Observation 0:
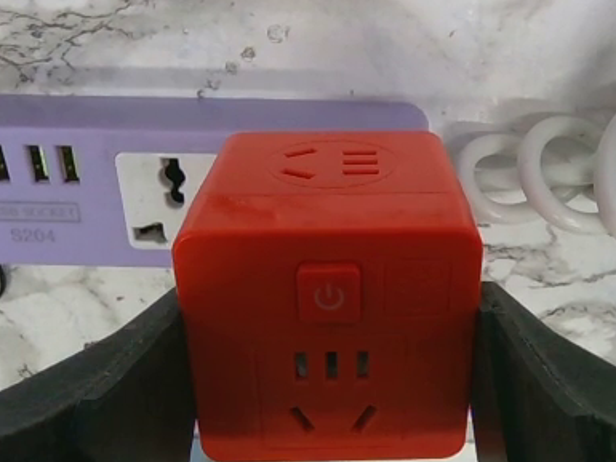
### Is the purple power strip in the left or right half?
left

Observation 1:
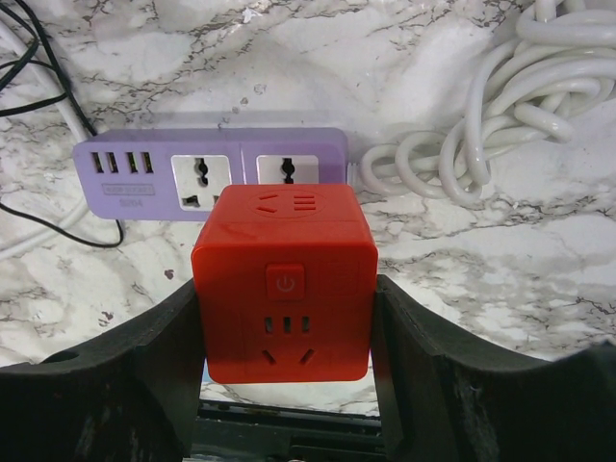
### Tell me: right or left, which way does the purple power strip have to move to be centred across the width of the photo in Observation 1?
right

